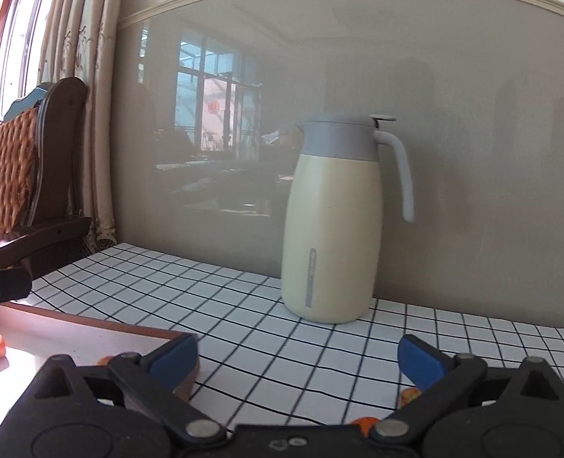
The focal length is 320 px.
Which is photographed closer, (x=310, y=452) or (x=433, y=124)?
(x=310, y=452)

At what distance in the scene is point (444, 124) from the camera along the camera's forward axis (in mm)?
419

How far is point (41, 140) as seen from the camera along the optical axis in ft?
1.760

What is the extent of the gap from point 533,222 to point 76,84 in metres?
0.940

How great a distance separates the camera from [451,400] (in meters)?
0.060

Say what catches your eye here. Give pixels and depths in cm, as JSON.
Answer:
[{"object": "jug", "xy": [332, 223], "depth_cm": 37.6}, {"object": "desk", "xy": [263, 313], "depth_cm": 42.9}]

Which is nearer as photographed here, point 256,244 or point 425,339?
point 425,339

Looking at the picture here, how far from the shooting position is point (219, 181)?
1.922ft

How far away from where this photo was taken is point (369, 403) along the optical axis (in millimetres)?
267

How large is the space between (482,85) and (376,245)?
0.992 ft

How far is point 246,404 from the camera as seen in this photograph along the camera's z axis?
264mm

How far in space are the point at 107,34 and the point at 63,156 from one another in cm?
30.4

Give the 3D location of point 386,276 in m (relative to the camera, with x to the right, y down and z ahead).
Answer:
(0.169, 0.076, 0.499)

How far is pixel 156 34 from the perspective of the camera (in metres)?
0.575

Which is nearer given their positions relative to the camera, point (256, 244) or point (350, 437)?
point (350, 437)

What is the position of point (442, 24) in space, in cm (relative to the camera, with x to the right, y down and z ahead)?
(24.1, -32.8, 38.1)

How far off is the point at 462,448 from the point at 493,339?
1.399 feet

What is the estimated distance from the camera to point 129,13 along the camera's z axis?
59.3 centimetres
